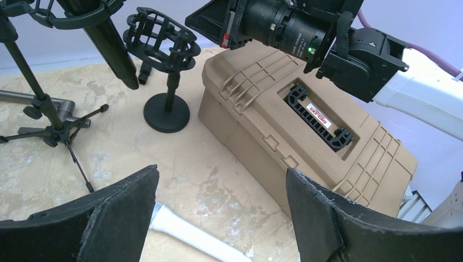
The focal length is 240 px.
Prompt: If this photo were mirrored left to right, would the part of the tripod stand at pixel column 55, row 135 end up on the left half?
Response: no

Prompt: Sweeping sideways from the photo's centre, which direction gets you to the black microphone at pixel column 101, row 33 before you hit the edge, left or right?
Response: left

